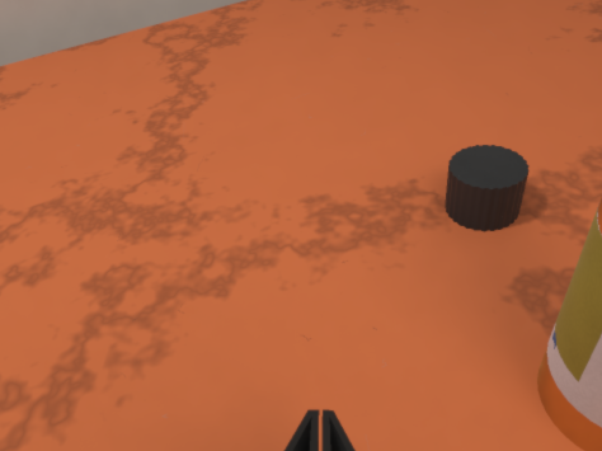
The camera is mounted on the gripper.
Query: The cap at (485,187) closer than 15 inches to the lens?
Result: yes
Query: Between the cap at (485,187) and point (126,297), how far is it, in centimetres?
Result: 15.0
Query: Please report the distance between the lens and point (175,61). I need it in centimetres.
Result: 38.2
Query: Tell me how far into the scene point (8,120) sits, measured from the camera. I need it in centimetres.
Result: 34.2
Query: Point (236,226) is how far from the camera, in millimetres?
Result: 227
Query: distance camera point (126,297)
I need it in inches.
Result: 8.0
